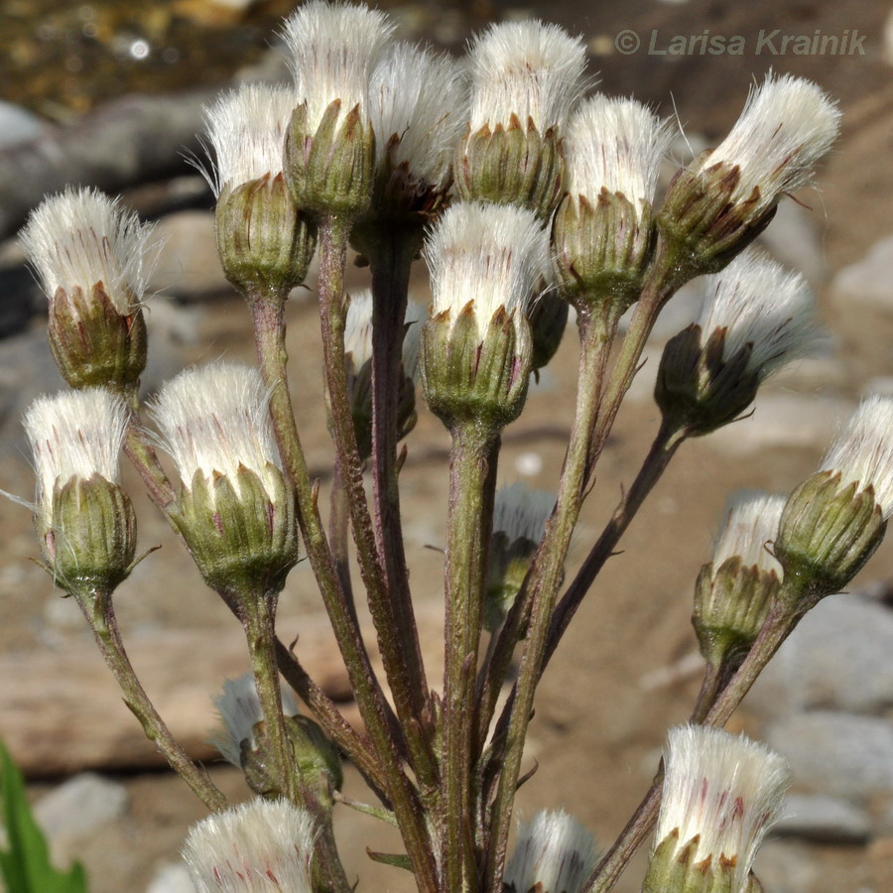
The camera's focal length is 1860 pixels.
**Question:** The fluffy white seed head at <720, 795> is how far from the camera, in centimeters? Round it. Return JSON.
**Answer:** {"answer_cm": 12}

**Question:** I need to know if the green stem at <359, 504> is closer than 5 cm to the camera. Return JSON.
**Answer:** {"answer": false}

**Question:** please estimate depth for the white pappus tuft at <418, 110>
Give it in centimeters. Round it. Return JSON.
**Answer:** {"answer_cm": 12}

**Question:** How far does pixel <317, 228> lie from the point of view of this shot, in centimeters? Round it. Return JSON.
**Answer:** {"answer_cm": 13}

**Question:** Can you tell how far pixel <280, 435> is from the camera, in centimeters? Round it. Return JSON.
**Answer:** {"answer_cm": 12}

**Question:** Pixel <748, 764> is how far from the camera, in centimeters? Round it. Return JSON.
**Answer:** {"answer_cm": 12}

